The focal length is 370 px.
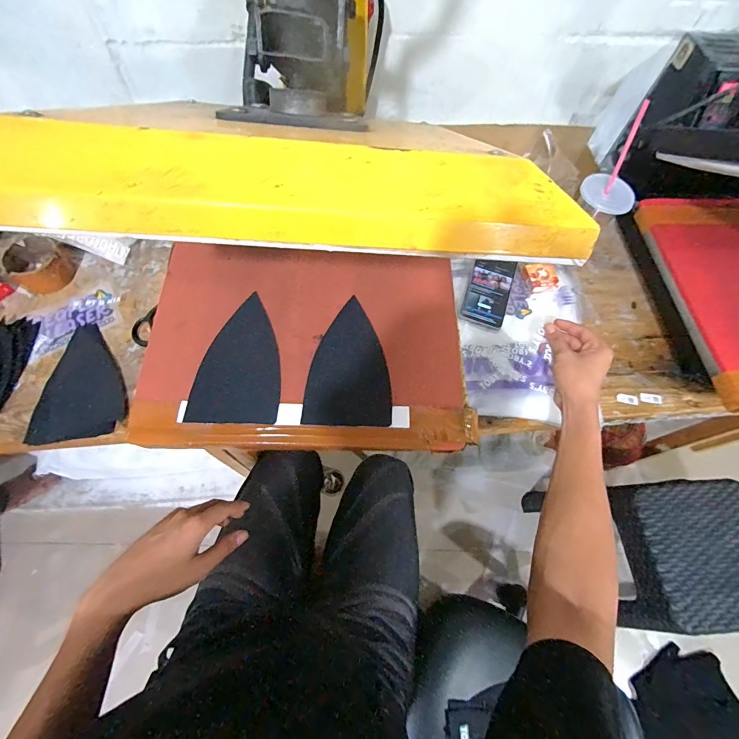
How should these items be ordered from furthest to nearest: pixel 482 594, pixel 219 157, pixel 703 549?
pixel 482 594, pixel 703 549, pixel 219 157

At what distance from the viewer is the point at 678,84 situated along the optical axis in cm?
62.2

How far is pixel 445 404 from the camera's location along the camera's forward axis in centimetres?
43.2

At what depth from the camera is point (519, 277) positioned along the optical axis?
2.218 feet

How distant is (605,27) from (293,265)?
2.056 ft

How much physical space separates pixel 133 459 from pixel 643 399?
1.285 m

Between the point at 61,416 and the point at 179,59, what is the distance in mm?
573

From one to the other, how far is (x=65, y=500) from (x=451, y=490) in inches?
49.63

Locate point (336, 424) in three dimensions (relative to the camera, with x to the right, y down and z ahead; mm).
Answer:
(-37, 62, 418)

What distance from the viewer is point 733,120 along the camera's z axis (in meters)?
0.591

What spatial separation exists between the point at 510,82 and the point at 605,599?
0.773 metres

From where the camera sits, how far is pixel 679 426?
100.9cm

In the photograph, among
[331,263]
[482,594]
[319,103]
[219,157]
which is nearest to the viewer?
[219,157]

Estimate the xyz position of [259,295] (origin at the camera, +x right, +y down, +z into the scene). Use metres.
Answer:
(-0.142, -0.096, 0.478)

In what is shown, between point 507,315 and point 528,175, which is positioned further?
point 507,315

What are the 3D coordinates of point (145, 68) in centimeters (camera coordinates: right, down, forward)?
(-34.8, -46.7, 57.4)

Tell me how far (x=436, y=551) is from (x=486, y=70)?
1.220 m

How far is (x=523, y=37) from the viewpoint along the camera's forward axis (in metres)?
0.584

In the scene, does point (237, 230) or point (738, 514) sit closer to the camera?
point (237, 230)

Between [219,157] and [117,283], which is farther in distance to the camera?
[117,283]

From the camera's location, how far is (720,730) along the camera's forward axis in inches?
38.86

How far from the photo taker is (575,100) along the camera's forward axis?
0.686 metres

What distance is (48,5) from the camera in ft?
1.684
